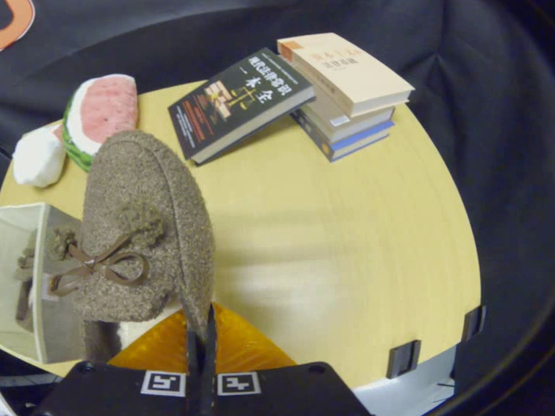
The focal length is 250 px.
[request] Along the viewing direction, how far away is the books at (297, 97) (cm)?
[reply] The books at (297, 97) sits about 37.7cm away.
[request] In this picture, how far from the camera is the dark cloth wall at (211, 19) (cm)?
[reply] Close to 45.0cm.
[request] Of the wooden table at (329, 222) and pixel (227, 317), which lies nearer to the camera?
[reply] Pixel (227, 317) sits closer.
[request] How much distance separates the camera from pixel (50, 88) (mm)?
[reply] Its depth is about 449mm.
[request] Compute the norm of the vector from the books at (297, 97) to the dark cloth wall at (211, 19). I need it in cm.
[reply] 39.2cm
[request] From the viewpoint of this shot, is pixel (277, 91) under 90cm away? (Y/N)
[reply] Y
